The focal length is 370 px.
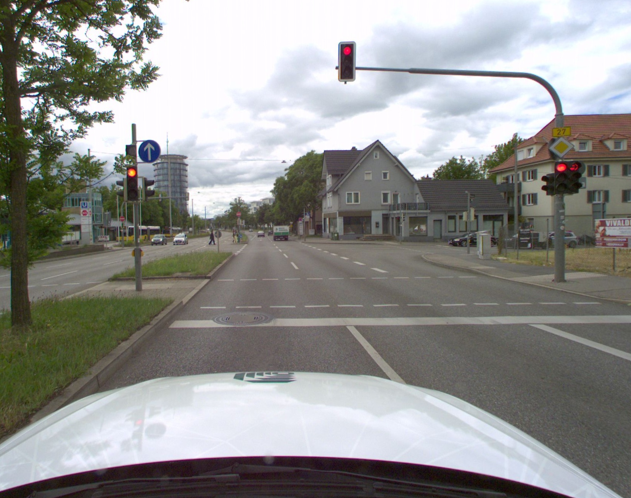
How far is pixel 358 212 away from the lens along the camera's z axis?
1829 inches

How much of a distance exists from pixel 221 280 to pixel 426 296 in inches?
227

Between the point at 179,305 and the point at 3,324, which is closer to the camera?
the point at 3,324

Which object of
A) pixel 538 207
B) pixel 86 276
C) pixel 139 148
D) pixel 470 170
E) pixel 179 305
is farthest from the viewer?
pixel 470 170

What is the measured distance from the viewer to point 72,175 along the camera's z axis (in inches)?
201

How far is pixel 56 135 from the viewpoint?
170 inches

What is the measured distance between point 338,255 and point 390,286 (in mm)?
11700

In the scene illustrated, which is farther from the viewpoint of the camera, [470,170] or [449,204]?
[470,170]

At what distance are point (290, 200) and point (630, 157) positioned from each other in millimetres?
41866

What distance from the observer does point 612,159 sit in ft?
151

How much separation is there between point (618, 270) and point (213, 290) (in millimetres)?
11793

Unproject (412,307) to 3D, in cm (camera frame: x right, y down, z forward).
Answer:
(180, 110, 763)

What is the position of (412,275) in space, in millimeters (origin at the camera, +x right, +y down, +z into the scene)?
(3064, 847, 12876)

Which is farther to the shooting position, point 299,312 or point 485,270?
point 485,270

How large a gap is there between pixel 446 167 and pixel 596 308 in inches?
1978

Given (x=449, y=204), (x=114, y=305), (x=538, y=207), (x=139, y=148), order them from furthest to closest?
(x=538, y=207)
(x=449, y=204)
(x=139, y=148)
(x=114, y=305)

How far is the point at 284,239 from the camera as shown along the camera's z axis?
53.1m

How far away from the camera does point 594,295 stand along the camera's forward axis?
9.44 metres

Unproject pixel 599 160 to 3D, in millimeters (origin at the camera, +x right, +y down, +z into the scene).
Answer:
(30779, -9767, 45961)

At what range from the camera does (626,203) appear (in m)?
46.8

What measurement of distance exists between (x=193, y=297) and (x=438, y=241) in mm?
39301

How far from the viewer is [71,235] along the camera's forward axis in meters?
5.03

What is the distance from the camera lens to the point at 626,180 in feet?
153
